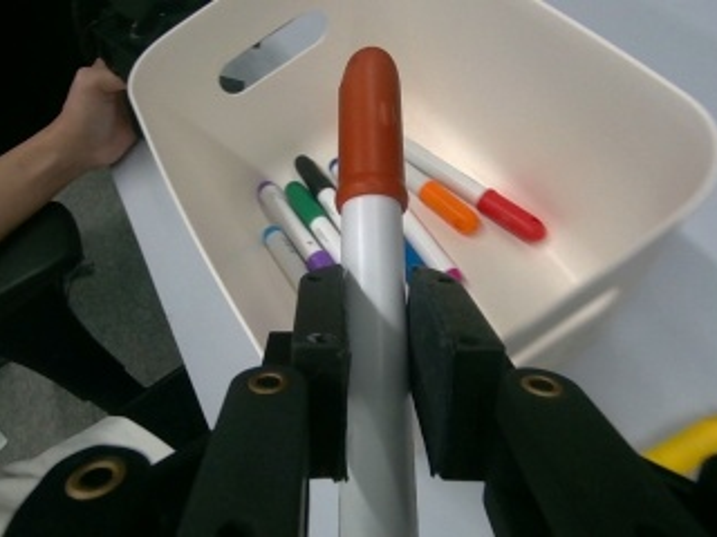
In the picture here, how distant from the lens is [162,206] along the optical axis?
424 millimetres

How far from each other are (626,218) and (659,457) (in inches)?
4.70

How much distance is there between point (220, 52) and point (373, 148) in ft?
0.790

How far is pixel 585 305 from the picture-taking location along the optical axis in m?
0.184

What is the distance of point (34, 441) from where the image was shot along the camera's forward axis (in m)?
1.135

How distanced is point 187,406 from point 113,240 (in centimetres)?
109.6

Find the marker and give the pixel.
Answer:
(373, 213)

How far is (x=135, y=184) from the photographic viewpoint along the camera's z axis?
444mm

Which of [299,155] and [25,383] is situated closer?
[299,155]

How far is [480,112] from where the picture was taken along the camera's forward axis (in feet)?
1.062

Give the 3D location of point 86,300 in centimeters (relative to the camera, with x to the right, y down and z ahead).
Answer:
(-74.8, 8.9, 128.8)

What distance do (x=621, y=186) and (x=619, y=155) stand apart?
1.7cm

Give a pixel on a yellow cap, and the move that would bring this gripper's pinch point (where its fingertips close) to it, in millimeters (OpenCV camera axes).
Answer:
[693,439], offset (162, 77, 135)

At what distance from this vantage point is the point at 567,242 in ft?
1.005

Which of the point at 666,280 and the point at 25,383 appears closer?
the point at 666,280

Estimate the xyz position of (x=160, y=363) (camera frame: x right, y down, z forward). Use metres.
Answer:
(-0.481, 0.231, 1.149)

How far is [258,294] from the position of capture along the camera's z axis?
23.6 centimetres

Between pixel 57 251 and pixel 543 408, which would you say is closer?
pixel 543 408

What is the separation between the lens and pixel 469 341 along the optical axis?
0.241 ft
